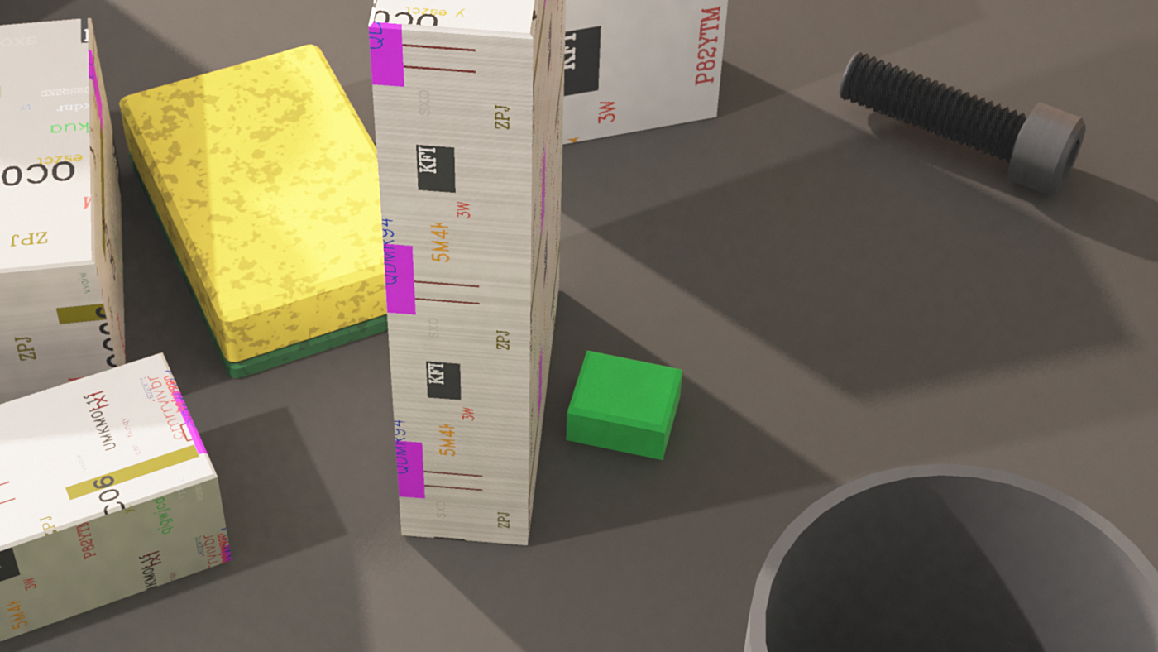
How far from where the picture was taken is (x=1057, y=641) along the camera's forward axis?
0.47 metres

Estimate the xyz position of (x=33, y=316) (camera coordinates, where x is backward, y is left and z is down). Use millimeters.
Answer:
(-553, 139, -2)

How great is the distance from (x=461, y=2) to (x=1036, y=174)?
0.26 meters

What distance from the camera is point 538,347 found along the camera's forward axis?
0.54 meters

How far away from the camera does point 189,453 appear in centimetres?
53.3

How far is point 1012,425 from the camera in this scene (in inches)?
23.31

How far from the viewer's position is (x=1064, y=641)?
1.519 ft

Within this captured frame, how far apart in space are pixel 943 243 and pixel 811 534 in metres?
0.22

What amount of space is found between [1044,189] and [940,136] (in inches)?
1.60

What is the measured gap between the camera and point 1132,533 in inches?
22.41

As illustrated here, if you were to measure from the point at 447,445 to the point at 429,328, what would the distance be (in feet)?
0.14

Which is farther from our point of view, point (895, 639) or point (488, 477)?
point (488, 477)

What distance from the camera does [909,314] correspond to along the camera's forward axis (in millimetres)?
618

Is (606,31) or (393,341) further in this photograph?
(606,31)

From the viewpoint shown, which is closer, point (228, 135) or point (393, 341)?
point (393, 341)

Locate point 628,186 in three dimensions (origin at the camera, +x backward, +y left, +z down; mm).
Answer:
(-649, -15, -42)

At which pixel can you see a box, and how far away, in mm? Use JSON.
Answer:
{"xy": [469, 251], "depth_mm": 478}

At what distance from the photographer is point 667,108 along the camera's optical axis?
660mm

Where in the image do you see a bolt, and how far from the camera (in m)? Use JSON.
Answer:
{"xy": [972, 121], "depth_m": 0.645}
